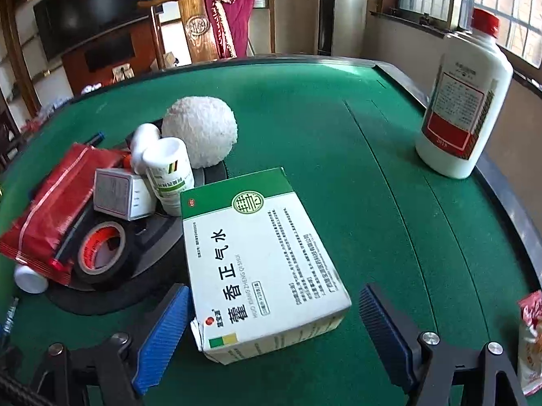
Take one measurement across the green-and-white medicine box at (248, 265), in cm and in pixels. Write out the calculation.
Real span ≈ 6.7 cm
Opposite edges: (190, 282), (323, 244)
Span in the image = √((323 - 190)² + (282 - 244)²) = 138 px
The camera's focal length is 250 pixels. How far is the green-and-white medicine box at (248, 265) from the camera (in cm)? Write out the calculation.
Distance = focal length · real span / span in the image = 250 · 6.7 / 138 = 12.1 cm
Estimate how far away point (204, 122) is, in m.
0.186
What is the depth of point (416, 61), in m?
1.005
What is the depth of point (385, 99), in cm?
32.9
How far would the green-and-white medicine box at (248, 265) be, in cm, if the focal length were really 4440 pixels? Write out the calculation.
Distance = focal length · real span / span in the image = 4440 · 6.7 / 138 = 215.6 cm
